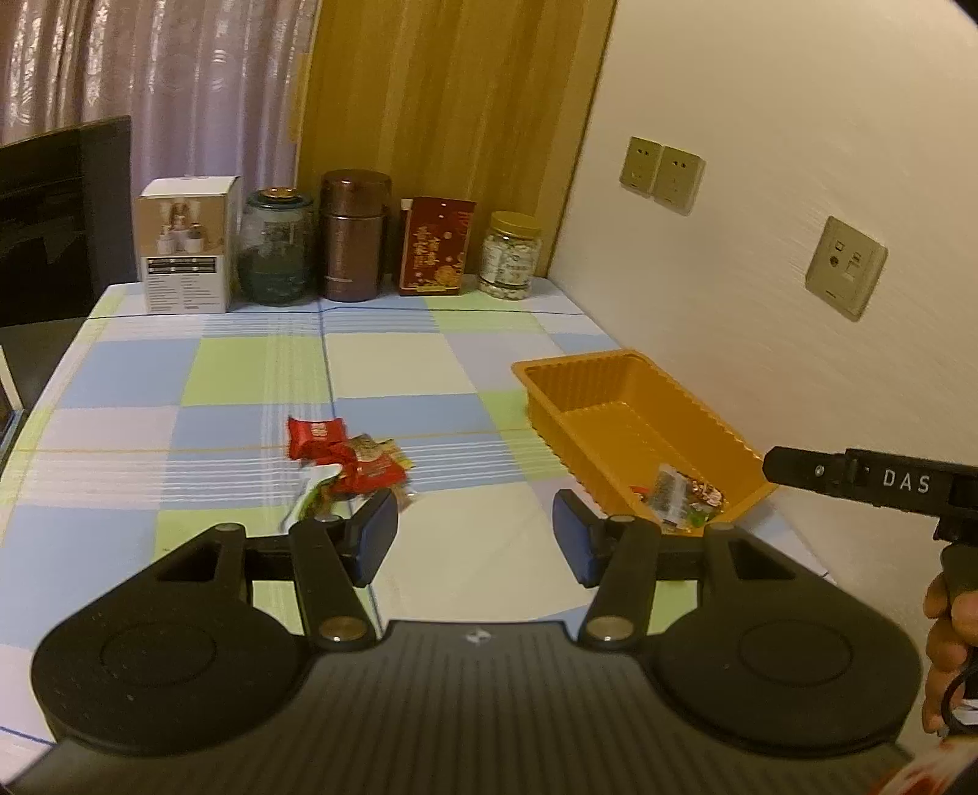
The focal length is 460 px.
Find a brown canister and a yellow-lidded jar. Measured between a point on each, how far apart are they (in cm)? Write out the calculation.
Brown canister: at (354, 235), depth: about 64.0 cm
Yellow-lidded jar: at (511, 255), depth: about 75.3 cm
Offset across the image: about 24.1 cm
Depth offset = 75.3 - 64.0 = 11.3 cm
Total distance = sqrt(offset across the image^2 + depth offset^2) = sqrt(24.1^2 + 11.3^2) = 26.6 cm
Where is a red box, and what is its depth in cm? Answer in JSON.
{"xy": [436, 244], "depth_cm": 69.9}
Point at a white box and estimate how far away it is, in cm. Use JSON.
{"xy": [183, 251], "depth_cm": 51.9}
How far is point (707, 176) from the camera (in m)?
0.526
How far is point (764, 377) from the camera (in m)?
0.482
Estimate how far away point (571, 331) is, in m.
0.746
